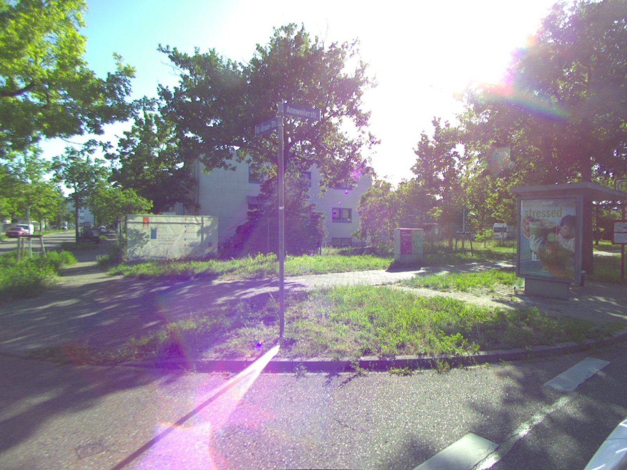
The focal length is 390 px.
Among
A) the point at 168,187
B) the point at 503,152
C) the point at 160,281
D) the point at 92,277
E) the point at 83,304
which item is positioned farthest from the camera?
the point at 168,187

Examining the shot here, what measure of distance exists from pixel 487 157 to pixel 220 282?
459 inches

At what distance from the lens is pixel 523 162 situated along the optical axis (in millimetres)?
15232

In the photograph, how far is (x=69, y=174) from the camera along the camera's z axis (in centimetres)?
2846

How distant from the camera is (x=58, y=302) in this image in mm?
7371

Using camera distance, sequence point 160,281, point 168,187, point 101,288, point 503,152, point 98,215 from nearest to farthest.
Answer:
point 101,288
point 160,281
point 98,215
point 503,152
point 168,187

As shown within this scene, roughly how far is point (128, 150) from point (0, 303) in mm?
22128

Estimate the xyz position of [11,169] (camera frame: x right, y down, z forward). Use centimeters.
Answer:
(-1068, -225, 1392)

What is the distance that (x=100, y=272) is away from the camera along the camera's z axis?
1119 centimetres

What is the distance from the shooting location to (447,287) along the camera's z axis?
9.14 m

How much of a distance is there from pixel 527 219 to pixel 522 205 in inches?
13.6

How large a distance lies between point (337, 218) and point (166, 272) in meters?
23.7

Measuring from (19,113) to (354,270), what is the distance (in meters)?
9.07

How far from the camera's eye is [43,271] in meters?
10.5

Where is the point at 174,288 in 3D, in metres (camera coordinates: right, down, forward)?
(-2.99, 1.12, 8.45)

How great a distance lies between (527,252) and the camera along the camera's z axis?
29.8 ft

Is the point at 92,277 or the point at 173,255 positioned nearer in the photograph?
the point at 92,277

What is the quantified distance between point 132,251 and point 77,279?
425 cm

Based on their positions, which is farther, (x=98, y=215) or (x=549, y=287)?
(x=98, y=215)

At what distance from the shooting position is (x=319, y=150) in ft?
44.2

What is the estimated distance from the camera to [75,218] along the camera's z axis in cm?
2854

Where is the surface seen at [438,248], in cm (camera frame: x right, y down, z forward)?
(698, 71, 2164)

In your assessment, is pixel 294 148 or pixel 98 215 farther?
pixel 294 148
